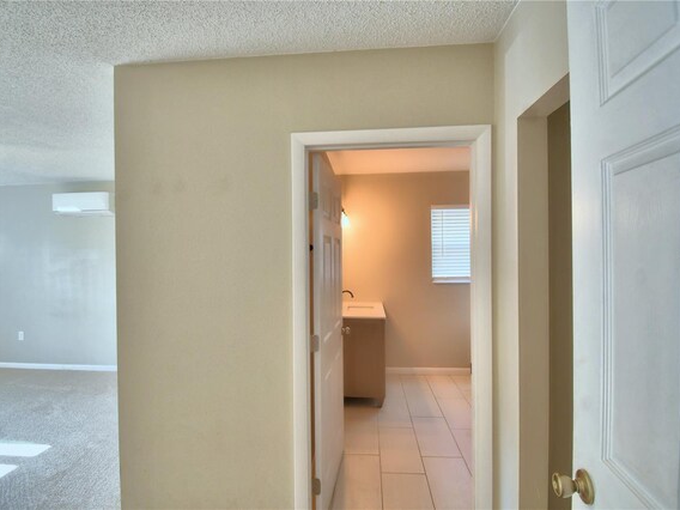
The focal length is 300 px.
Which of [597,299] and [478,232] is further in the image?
[478,232]

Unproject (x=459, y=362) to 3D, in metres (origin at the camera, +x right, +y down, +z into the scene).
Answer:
(1.51, 1.36, 3.83)

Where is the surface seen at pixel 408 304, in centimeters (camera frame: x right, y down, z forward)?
(89, 64, 391)

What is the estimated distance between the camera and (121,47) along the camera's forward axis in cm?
144

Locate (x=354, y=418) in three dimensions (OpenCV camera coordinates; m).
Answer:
(0.14, 1.52, 2.81)

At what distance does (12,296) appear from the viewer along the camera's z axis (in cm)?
435

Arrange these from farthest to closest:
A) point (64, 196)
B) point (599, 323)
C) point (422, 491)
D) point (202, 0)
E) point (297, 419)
point (64, 196)
point (422, 491)
point (297, 419)
point (202, 0)
point (599, 323)

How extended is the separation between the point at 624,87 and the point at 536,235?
731 mm

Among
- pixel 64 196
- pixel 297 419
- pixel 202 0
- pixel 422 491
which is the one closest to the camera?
pixel 202 0

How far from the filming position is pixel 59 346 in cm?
428

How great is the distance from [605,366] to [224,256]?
1.48 metres

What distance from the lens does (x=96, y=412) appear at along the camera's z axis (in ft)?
10.0

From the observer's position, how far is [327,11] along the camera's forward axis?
1.23 meters

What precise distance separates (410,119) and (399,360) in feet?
10.4

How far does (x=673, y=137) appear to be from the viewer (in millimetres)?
456

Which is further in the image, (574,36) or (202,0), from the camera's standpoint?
(202,0)

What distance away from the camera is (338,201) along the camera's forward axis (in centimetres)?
220

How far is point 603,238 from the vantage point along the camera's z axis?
23.9 inches

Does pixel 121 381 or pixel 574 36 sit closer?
pixel 574 36

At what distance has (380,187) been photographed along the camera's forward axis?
155 inches

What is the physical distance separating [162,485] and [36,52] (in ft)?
7.27

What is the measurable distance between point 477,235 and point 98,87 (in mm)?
2278

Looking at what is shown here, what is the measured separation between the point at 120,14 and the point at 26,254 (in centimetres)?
479
